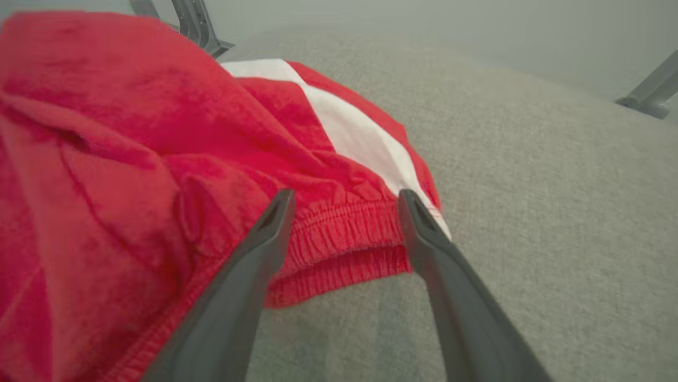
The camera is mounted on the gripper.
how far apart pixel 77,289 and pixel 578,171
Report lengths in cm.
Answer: 24.4 cm.
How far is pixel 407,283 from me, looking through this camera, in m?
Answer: 0.122 m.
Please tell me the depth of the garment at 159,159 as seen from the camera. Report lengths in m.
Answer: 0.081 m.
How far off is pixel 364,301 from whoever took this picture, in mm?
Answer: 118 mm.
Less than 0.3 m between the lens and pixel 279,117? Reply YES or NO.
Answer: YES.
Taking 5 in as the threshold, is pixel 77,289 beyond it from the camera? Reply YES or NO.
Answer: NO.
